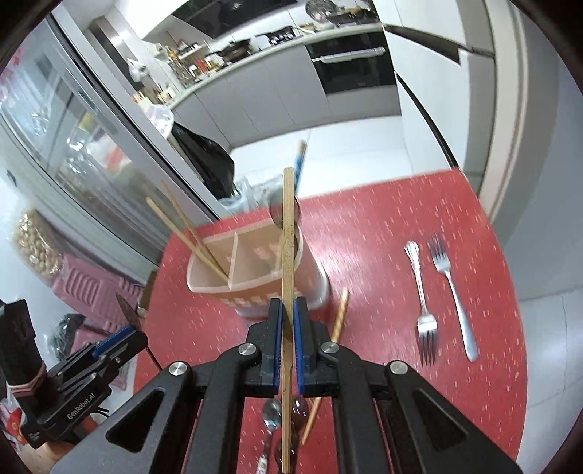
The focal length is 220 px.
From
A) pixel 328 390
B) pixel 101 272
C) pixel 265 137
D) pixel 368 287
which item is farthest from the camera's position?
pixel 265 137

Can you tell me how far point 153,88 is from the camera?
1474 mm

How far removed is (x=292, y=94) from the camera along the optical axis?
57.87 inches

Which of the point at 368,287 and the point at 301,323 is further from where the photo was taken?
the point at 368,287

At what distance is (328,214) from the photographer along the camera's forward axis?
41.0cm

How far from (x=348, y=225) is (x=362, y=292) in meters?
0.13

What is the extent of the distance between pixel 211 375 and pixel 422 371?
271 mm

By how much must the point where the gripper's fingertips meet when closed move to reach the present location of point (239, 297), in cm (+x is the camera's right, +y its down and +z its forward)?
(-5.6, 2.1, 12.9)

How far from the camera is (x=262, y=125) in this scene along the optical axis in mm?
1795

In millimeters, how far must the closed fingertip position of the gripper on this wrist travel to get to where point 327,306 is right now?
203

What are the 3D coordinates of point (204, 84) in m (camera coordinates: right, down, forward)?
(-0.696, -1.418, 1.456)

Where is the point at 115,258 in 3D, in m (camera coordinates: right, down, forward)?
(-0.863, 0.048, 0.896)

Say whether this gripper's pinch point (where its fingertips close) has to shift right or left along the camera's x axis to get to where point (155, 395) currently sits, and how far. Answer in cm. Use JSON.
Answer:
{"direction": "left", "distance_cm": 4.4}

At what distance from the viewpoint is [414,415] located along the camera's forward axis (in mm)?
42

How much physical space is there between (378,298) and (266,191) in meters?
0.88

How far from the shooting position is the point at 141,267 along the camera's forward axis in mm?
1035

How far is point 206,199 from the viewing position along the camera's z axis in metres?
0.55

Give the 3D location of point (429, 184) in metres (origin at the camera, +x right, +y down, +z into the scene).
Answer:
(0.274, -0.122, 0.350)

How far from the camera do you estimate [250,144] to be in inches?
78.71

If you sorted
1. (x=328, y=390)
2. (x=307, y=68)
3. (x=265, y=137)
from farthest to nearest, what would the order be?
(x=265, y=137)
(x=307, y=68)
(x=328, y=390)

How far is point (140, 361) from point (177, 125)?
804 mm

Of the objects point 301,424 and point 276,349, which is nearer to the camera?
point 276,349

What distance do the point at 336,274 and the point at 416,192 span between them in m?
0.22

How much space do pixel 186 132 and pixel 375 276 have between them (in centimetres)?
82.4

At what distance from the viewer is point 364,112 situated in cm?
145.9

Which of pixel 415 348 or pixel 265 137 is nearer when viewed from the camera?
pixel 415 348

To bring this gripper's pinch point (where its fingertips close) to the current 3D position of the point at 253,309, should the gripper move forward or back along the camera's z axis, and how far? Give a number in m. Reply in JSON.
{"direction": "forward", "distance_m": 0.170}
